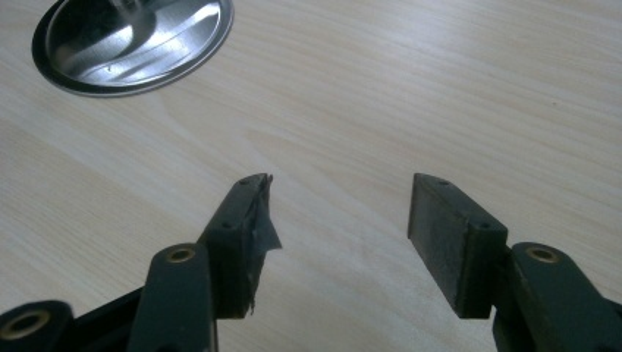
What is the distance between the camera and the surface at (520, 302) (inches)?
2.4 inches
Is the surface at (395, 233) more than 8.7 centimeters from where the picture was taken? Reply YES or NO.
YES
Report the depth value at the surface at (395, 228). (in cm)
17.2 centimeters
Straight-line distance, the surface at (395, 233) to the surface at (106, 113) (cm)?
19.6 centimeters
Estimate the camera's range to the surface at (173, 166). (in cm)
19.0 centimeters
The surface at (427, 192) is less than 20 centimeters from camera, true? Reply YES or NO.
YES
